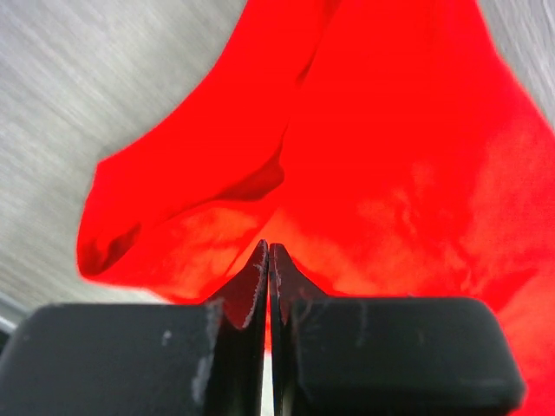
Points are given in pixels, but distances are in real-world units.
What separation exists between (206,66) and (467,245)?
184 millimetres

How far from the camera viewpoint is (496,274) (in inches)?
8.73

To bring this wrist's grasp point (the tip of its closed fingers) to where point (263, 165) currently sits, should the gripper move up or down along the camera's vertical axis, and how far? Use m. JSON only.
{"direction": "up", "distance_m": 0.042}

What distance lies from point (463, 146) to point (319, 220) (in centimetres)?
8.7

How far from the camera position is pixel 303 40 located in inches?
6.15

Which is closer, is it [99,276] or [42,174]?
[42,174]

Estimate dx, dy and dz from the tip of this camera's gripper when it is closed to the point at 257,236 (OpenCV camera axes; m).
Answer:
(-0.009, -0.002, 0.056)

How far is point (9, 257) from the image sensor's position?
209 millimetres

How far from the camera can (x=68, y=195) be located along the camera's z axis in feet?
0.62

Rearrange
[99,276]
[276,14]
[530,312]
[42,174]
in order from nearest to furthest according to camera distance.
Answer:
[276,14] < [42,174] < [99,276] < [530,312]

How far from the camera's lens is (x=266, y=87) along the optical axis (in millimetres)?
165

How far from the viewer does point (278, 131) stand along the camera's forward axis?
17.5 centimetres

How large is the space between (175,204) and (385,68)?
0.430ft

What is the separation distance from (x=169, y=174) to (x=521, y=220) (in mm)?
209

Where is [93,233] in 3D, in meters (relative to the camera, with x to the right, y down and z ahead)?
(-0.108, 0.014, 0.198)

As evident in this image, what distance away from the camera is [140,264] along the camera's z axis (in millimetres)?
205

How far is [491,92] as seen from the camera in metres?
0.17

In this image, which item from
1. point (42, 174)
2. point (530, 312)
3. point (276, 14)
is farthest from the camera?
point (530, 312)

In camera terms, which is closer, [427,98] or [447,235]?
[427,98]

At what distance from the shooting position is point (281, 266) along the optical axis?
11.5 centimetres

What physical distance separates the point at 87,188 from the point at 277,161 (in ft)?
0.35

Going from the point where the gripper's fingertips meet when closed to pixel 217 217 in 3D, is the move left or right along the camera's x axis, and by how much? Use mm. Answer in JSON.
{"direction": "left", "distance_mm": 32}

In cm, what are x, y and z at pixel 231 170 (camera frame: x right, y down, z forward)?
(-2.6, -2.1, 18.5)

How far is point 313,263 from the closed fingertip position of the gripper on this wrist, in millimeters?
72

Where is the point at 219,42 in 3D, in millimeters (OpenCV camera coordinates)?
(-27, -77, 156)
